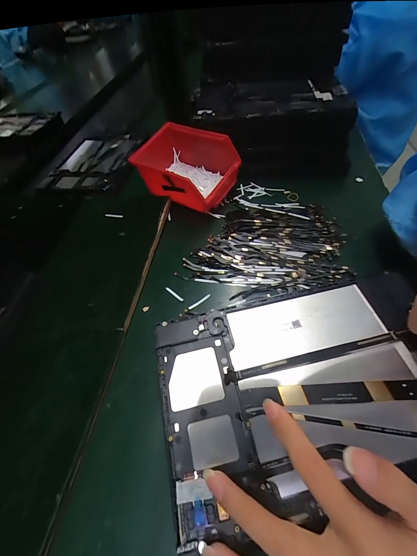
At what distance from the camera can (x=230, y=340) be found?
0.207 meters

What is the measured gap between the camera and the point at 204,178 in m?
0.414

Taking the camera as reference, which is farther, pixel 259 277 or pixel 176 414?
pixel 259 277

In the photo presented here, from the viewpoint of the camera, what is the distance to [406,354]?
196 mm

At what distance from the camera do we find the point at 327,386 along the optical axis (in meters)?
0.183

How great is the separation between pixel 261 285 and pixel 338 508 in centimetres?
20.5

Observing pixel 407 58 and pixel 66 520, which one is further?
pixel 407 58

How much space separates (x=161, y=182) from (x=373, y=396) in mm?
370

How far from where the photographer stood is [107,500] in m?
0.187

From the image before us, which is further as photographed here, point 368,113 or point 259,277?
point 368,113

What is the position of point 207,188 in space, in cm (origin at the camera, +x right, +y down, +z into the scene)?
(-0.2, -15.0, 40.3)

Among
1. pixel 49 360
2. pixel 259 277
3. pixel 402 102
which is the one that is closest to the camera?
pixel 49 360

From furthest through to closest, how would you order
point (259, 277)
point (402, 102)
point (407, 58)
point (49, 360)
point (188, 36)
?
1. point (402, 102)
2. point (407, 58)
3. point (188, 36)
4. point (259, 277)
5. point (49, 360)

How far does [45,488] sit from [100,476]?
4.2 centimetres

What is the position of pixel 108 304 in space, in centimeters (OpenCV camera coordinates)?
(-11.9, 3.2, 28.7)

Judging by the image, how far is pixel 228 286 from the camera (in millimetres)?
303

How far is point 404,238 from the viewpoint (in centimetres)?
25.9

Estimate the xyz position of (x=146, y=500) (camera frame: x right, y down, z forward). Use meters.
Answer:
(-0.049, 0.177, 0.190)

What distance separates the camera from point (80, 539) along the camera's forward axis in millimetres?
172

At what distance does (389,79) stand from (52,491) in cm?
91.4

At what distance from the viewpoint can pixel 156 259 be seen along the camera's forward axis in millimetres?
332

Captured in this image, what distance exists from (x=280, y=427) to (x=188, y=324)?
10.5cm

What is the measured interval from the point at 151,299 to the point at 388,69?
28.92 inches
